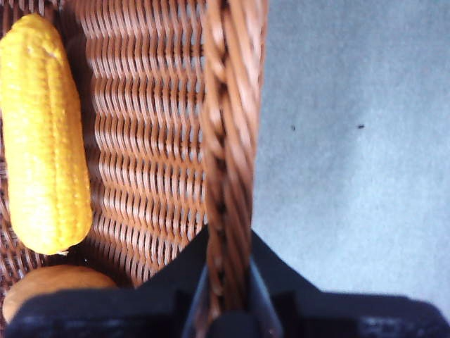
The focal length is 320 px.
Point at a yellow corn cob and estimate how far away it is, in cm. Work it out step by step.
Location: (50, 210)
Edge pixels: (32, 14), (54, 253)
Apparent size = sqrt((54 - 32)**2 + (253 - 14)**2) = 240 px
Actual size ~ 13.7 cm
Distance = focal length * actual size / apparent size = 320 * 13.7 / 240 = 18.3 cm
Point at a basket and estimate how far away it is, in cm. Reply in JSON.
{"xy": [167, 70], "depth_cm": 16.7}
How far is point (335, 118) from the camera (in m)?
0.260
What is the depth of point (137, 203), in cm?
18.9
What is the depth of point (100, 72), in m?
0.190
